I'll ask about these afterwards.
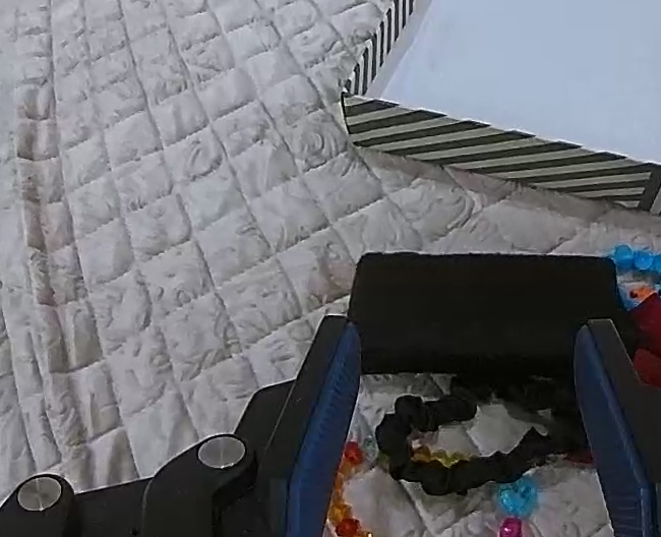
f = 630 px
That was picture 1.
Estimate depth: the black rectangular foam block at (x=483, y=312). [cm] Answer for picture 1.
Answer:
Depth: 22.0 cm.
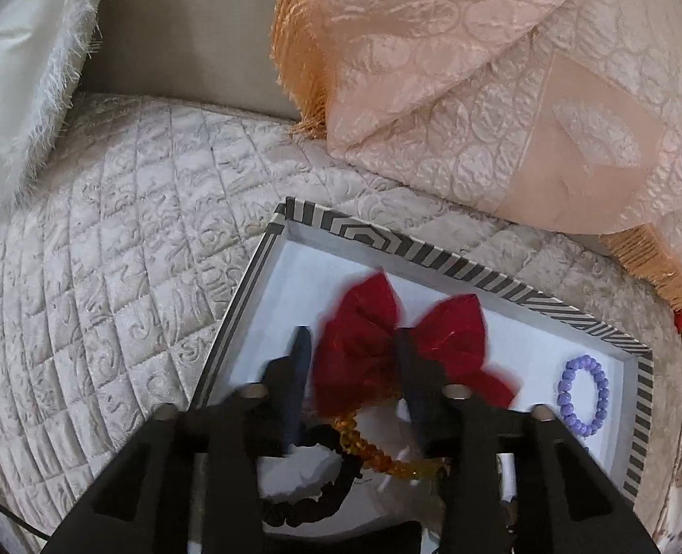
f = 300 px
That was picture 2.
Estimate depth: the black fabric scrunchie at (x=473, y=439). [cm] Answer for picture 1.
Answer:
Roughly 22.7 cm from the viewpoint.
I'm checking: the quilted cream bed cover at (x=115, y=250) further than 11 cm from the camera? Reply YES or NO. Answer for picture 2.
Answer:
YES
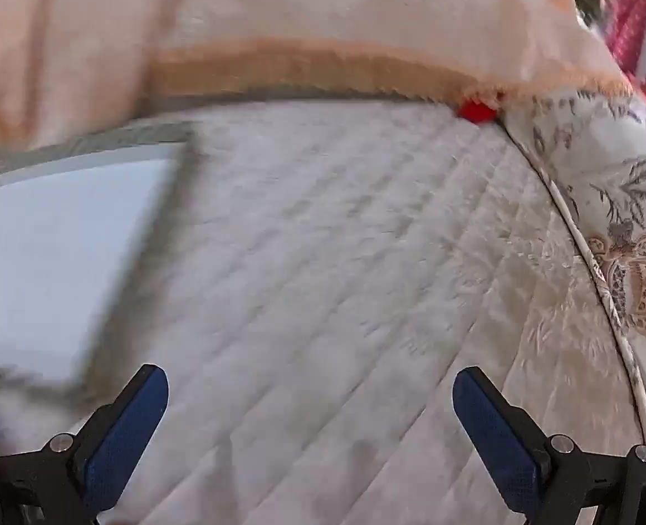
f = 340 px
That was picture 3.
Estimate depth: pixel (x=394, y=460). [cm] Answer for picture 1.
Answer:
It's roughly 21.0 cm from the lens.
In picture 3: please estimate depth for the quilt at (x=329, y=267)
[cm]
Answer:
Close to 20.8 cm.
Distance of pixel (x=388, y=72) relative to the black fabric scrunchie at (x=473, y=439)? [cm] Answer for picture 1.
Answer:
I get 20.0 cm.
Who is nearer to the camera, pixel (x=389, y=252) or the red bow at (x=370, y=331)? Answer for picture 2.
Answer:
The red bow at (x=370, y=331) is in front.
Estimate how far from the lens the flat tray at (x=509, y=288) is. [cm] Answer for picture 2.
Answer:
It's 15.0 cm away.
